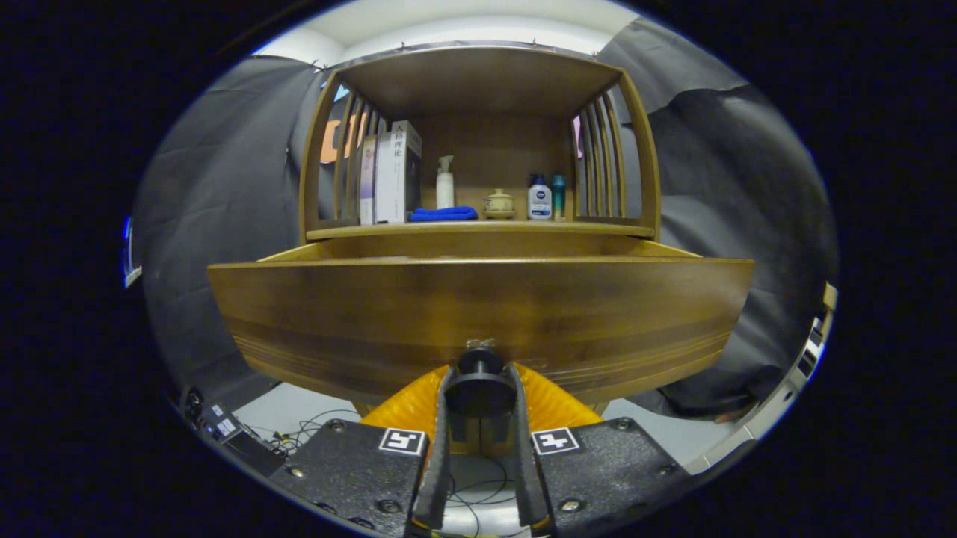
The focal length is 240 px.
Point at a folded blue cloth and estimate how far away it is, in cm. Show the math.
Location: (443, 214)
Edges: (409, 215), (477, 213)
Size in pixels = sqrt((477 - 409)^2 + (215 - 213)^2) = 68 px
Real size ≈ 14.5 cm
Depth = focal length * real size / size in pixels = 240 * 14.5 / 68 = 51.2 cm
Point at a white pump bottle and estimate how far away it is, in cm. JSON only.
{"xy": [445, 184], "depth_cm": 57.9}
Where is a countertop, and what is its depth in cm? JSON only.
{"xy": [478, 228], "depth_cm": 29.4}
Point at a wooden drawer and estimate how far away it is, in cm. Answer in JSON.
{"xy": [478, 314], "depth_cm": 12.7}
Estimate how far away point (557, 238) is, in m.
0.31
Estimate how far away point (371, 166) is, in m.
0.44
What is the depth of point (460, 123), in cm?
57.6
